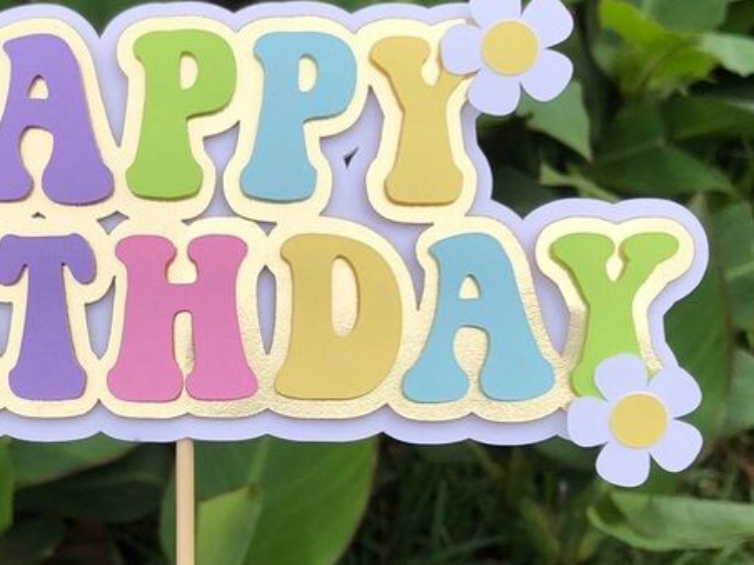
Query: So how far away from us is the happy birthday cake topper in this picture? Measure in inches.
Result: Roughly 13 inches.
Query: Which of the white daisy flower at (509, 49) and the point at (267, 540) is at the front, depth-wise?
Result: The white daisy flower at (509, 49).
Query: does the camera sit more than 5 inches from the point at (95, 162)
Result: Yes.
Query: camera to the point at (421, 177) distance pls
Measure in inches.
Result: Roughly 13 inches.
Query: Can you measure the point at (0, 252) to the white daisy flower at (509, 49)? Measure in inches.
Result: Roughly 3 inches.
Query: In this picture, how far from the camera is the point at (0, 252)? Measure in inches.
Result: Roughly 13 inches.
